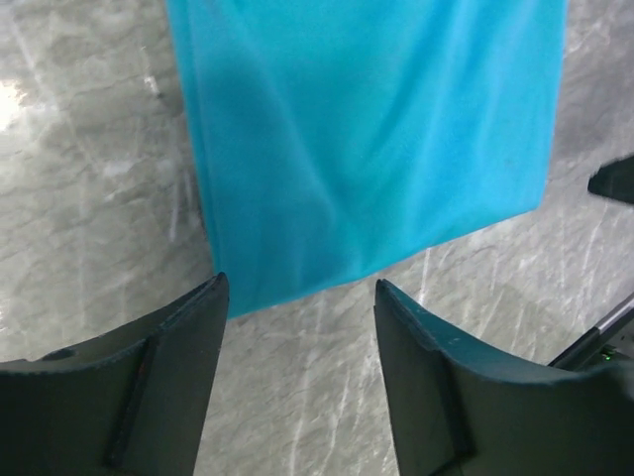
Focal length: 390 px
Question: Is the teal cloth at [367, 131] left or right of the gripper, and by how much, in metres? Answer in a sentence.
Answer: The sideways correction needed to align the end effector with the teal cloth at [367, 131] is 0.03m to the right.

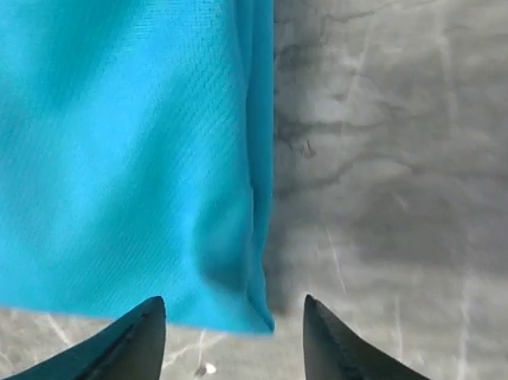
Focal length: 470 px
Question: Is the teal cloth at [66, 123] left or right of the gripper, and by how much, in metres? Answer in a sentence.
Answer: The sideways correction needed to align the end effector with the teal cloth at [66, 123] is 0.05m to the left.

